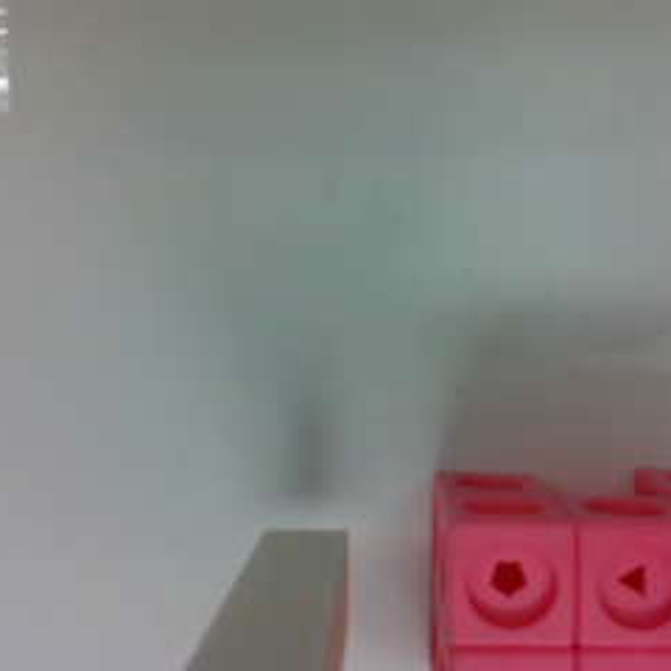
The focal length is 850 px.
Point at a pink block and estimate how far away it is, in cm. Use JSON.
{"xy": [641, 546], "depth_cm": 13.1}
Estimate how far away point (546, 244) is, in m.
0.166
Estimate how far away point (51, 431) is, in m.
0.166
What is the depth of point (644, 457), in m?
0.168
